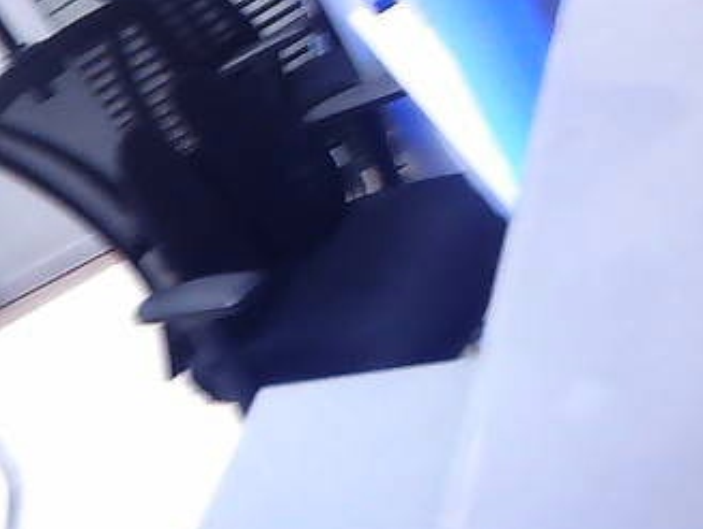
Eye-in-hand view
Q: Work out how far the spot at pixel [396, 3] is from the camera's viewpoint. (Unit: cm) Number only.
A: 166.9
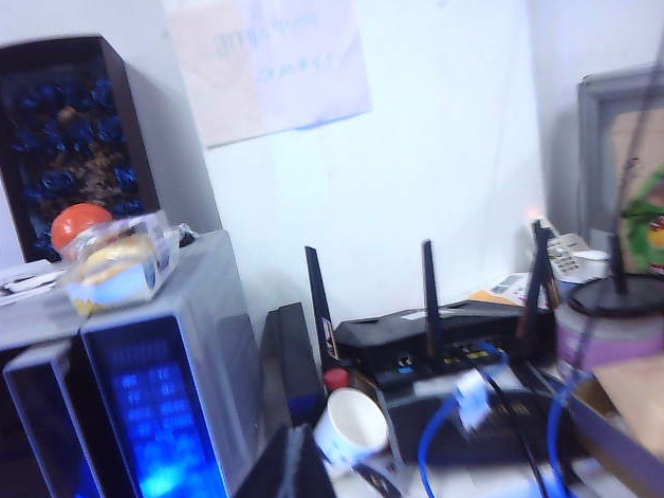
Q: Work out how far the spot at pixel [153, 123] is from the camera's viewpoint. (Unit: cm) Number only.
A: 94.3
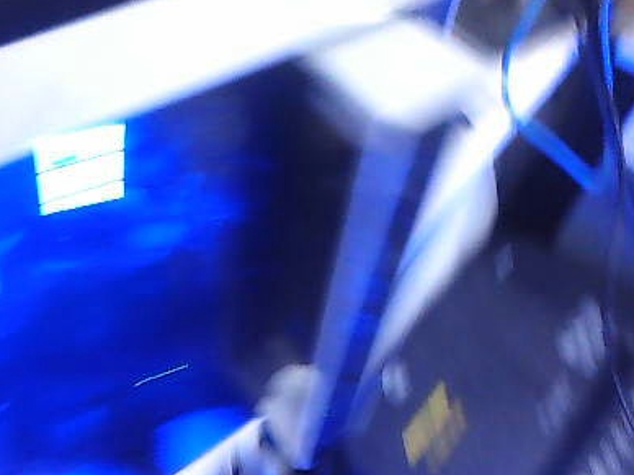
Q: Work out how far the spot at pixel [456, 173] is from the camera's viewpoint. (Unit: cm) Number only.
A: 58.5
